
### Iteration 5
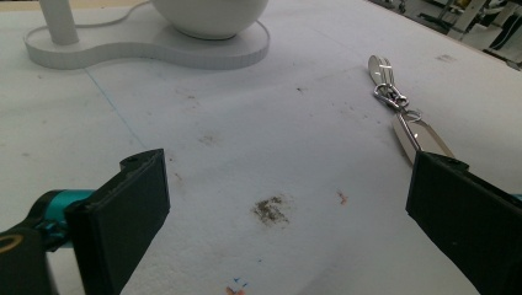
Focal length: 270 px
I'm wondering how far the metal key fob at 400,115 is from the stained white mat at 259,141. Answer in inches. 5.8 inches or so.

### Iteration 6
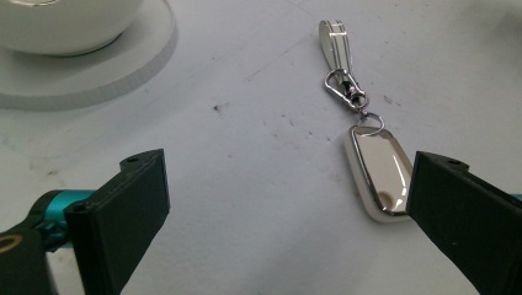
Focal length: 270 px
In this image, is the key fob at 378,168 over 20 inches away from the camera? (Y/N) N

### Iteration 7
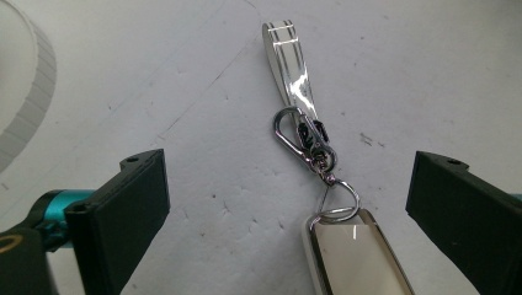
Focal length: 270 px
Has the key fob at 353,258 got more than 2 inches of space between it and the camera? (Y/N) Y

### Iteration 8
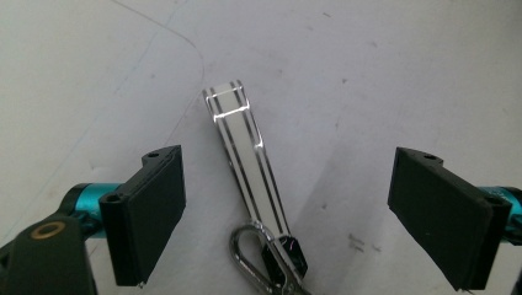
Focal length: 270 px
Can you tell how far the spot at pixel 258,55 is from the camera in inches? I'd estimate 5.7 inches.

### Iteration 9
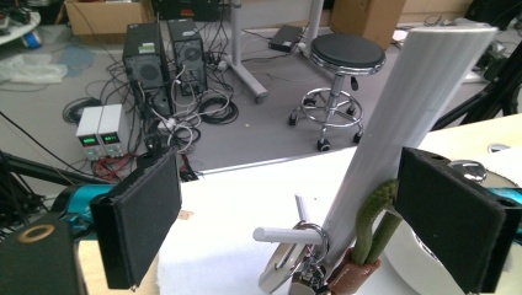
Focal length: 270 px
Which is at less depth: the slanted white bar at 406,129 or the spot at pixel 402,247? It's the slanted white bar at 406,129.
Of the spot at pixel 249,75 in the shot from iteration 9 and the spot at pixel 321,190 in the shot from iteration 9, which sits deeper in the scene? The spot at pixel 249,75 in the shot from iteration 9 is deeper.

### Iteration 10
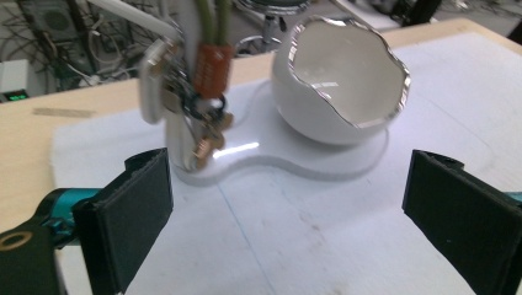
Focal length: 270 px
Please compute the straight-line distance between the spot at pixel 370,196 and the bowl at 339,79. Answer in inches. approx 5.4 inches
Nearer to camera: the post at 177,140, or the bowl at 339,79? Closer: the post
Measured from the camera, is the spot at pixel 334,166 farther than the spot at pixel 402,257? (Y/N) Y
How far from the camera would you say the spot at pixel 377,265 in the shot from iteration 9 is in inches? 5.7 inches or so.
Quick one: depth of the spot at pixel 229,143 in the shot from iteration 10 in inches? 10.9 inches or so.
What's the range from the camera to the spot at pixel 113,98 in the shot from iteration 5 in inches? The depth is 8.6 inches.
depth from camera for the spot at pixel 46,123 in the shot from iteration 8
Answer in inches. The spot at pixel 46,123 in the shot from iteration 8 sits about 5.0 inches away.
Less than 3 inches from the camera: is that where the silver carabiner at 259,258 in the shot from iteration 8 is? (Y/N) N
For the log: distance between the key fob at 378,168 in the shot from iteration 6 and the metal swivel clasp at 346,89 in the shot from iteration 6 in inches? Around 3.0 inches.
